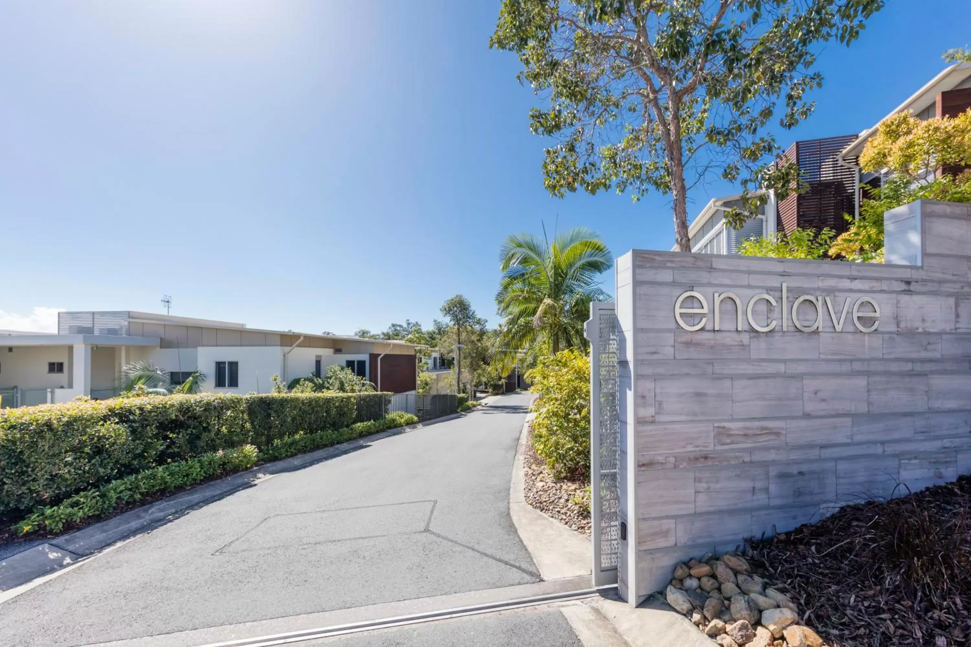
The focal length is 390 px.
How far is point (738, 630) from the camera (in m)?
2.605
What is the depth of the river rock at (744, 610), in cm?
276.4
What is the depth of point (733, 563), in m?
3.176
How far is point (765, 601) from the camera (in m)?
2.762
